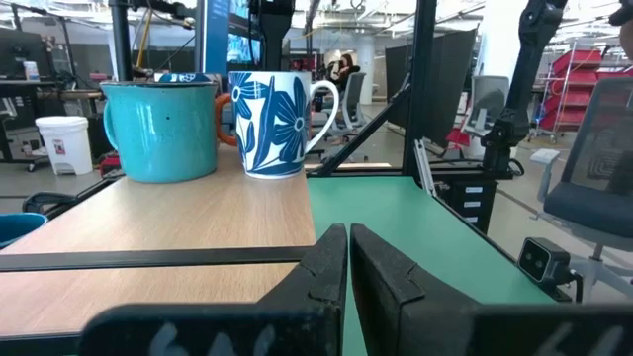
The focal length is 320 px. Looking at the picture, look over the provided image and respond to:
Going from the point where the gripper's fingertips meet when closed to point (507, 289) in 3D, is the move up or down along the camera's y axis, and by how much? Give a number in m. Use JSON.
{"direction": "down", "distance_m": 0.116}

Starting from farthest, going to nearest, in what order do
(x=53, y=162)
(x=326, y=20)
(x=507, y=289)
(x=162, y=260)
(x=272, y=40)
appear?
(x=326, y=20) → (x=53, y=162) → (x=272, y=40) → (x=507, y=289) → (x=162, y=260)

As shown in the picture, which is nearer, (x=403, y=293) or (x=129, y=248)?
(x=403, y=293)

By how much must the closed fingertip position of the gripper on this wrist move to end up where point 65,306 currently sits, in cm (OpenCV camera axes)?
(-12.7, 3.9, 3.7)

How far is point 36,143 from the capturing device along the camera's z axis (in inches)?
144.63

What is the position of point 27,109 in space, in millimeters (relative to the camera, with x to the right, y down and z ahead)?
(-3270, -804, 3548)

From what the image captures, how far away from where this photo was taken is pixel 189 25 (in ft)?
4.072

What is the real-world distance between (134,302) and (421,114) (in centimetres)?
70.0

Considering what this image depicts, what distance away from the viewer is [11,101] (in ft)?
11.403

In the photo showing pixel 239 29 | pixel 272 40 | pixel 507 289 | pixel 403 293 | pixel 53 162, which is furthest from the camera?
pixel 53 162

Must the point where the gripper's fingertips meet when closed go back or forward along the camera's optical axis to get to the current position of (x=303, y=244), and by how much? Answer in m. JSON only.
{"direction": "forward", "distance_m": 0.090}

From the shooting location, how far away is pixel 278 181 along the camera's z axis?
1.072ft

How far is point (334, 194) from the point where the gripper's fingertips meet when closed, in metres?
0.590

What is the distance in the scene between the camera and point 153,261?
0.184 m

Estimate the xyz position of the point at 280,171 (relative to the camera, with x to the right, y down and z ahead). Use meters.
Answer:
(-0.041, -0.010, 0.340)

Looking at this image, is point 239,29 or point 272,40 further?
point 239,29

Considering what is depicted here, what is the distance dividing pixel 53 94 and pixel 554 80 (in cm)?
610.3

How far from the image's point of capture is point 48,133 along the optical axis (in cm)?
324.8

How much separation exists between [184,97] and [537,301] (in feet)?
1.479

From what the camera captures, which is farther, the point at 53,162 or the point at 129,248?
the point at 53,162

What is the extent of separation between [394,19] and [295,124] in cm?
436.9

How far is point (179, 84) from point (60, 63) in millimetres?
5345

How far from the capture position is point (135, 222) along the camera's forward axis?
0.234 metres

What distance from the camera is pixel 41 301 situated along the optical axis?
15.0 centimetres

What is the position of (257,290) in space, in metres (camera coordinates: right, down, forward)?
(-0.030, 0.054, 0.157)

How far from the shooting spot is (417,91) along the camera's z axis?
722mm

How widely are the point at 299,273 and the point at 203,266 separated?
0.129m
